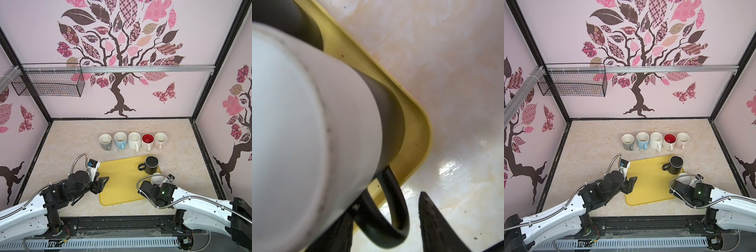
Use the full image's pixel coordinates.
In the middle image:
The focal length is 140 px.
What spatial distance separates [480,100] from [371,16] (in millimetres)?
126

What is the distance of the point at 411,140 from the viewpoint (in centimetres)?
13.1

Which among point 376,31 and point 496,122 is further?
point 376,31

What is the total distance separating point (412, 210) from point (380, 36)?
0.527ft

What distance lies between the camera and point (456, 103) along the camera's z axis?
0.400ft

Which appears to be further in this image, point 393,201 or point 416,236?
point 416,236

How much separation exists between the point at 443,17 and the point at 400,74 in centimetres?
5.9

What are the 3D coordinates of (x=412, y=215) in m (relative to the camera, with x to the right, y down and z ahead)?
(0.034, 0.080, 0.137)

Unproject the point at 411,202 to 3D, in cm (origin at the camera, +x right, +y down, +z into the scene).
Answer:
(3.3, 6.8, 13.6)

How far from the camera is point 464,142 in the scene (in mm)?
122

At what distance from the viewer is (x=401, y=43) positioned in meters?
0.13

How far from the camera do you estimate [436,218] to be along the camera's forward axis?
7.2 cm

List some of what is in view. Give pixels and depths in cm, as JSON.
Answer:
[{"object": "black handle", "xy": [397, 214], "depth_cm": 9.8}]

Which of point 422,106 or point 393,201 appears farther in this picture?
point 422,106

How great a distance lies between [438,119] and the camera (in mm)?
126

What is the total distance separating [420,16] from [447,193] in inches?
6.10

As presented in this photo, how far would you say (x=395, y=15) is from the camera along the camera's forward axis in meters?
0.13

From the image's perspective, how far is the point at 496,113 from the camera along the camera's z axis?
115mm
